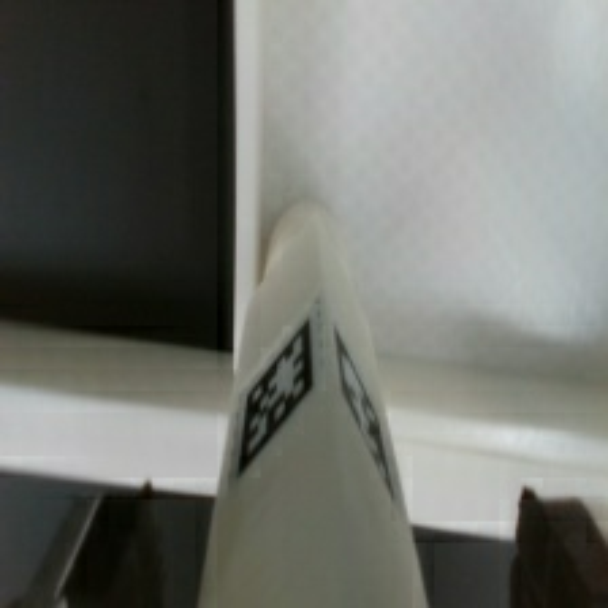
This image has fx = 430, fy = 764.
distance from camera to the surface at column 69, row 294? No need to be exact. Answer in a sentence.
The picture puts the surface at column 69, row 294 at a depth of 18cm.

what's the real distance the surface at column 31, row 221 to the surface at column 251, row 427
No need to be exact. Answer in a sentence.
The real-world distance between the surface at column 31, row 221 and the surface at column 251, row 427 is approximately 13cm.

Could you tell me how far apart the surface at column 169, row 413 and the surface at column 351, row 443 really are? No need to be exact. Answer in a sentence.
As the crow flies, the surface at column 169, row 413 to the surface at column 351, row 443 is 9cm.

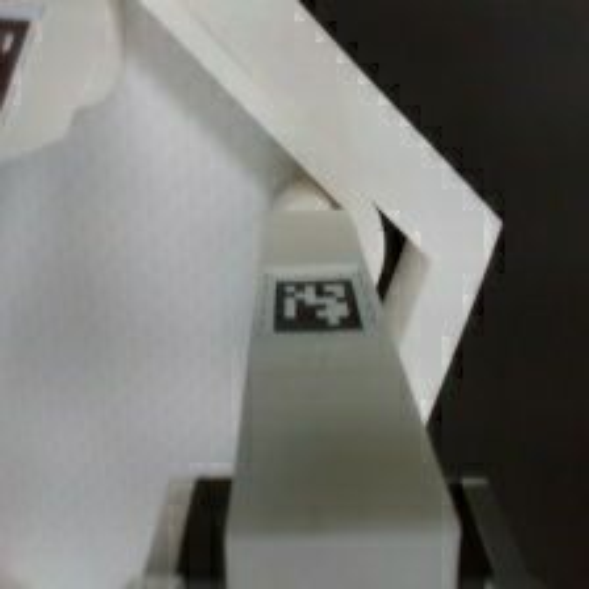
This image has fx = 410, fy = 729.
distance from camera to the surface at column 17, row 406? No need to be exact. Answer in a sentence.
The picture puts the surface at column 17, row 406 at a depth of 19cm.

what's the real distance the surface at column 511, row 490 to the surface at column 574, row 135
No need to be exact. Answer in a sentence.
The real-world distance between the surface at column 511, row 490 and the surface at column 574, row 135 is approximately 10cm.

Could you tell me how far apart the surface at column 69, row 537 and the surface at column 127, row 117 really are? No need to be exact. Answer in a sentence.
As the crow flies, the surface at column 69, row 537 to the surface at column 127, row 117 is 12cm.

